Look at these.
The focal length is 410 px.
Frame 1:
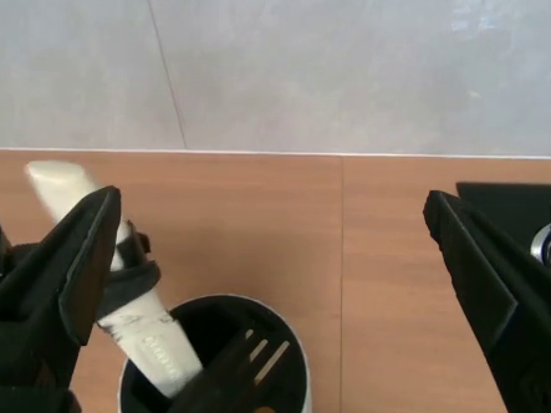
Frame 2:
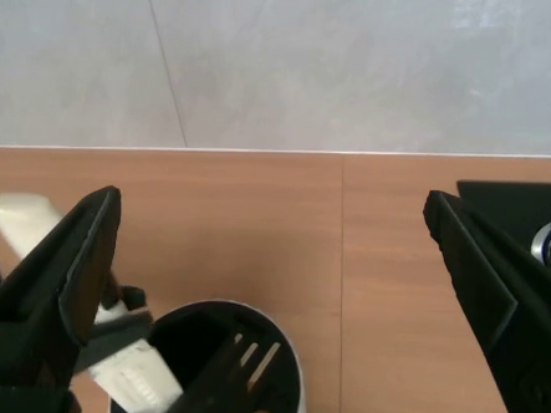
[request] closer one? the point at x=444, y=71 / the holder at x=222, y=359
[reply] The holder at x=222, y=359
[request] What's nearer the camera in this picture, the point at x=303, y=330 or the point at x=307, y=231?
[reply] The point at x=303, y=330
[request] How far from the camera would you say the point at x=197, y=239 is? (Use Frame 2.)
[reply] 68.8cm
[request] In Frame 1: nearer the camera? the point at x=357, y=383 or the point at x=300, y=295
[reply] The point at x=357, y=383
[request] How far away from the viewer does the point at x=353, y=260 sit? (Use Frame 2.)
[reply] 63.4cm
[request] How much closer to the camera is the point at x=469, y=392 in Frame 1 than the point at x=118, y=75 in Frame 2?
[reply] 23.6cm
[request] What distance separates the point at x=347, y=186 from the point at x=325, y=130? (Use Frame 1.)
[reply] 11.1cm
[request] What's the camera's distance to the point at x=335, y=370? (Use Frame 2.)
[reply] 50.8cm
